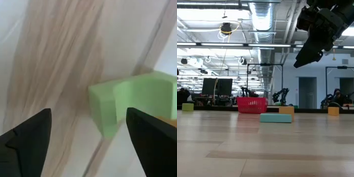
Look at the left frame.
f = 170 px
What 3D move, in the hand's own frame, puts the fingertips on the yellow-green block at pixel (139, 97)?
4.0 cm to the right / 0.4 cm up / 2.0 cm forward.
